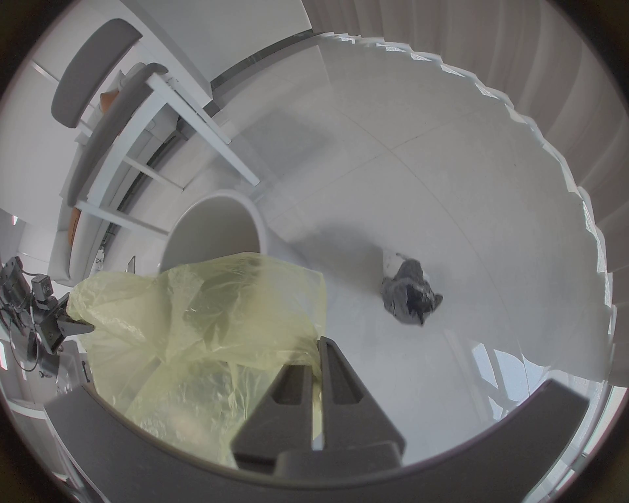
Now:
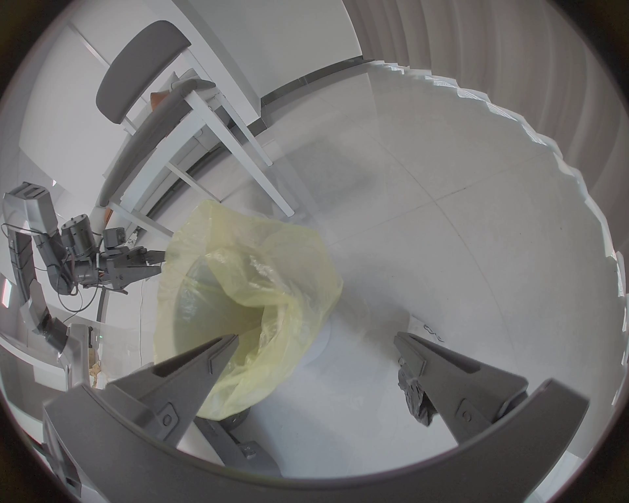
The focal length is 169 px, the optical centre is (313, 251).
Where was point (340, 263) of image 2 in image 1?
[310, 217]
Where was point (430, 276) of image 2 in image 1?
[394, 214]
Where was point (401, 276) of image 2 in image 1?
[368, 218]
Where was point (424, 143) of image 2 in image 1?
[376, 103]
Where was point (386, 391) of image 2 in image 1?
[376, 325]
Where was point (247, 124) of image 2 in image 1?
[202, 106]
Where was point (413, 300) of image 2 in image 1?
[383, 236]
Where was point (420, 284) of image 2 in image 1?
[386, 221]
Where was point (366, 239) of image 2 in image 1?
[331, 192]
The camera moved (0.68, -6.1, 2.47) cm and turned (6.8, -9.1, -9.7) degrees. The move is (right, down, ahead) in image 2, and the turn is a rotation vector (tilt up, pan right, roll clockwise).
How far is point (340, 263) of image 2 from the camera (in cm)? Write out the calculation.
Match in image 1: (310, 217)
Lens distortion: small
Without the rotation = (310, 217) rotated by (-6.8, 9.1, 9.7) degrees = (341, 239)
Shift in y = 239 - 263 = -24 px
Pixels from centre = 239 - 251 = -12 px
Depth = (focal length * move down - pixels from centre * move ahead) / shift = (169 * (-6.1) - (-12) * 2.47) / (-24) = (-1030.9 - (-29.64)) / (-24) = -1001.26 / (-24) = 41.7 cm
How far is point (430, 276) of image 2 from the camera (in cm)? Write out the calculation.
Match in image 1: (394, 214)
Lens distortion: too large to triangulate
Depth by eye: about 31.8 cm
